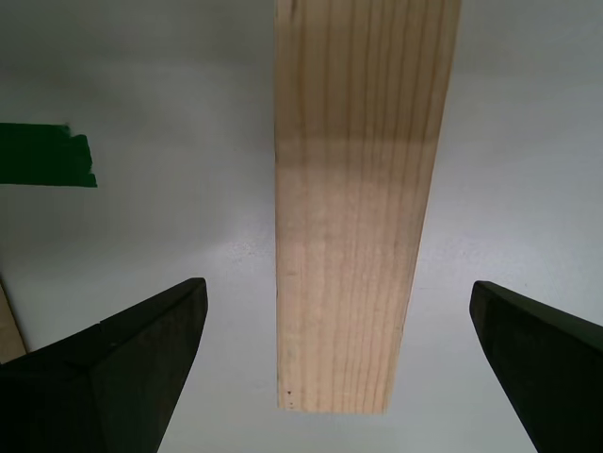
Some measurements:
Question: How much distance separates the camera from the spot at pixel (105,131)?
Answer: approx. 0.15 m

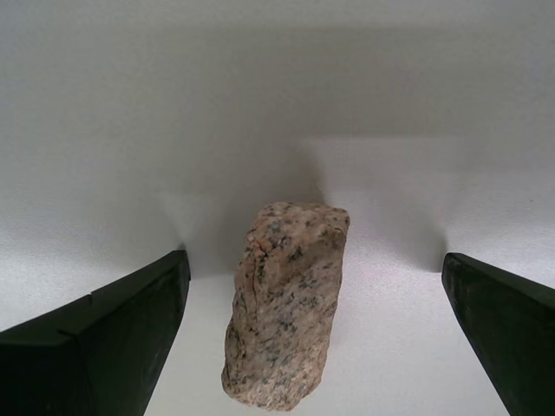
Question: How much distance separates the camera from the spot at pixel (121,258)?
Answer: approx. 0.11 m

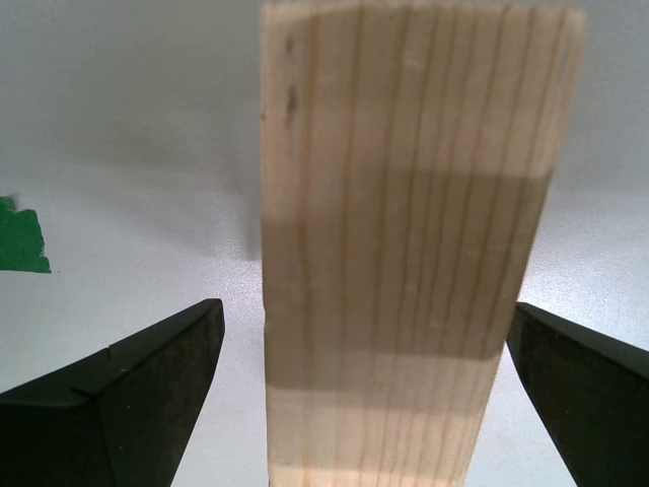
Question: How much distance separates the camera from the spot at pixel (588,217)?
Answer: approx. 0.12 m

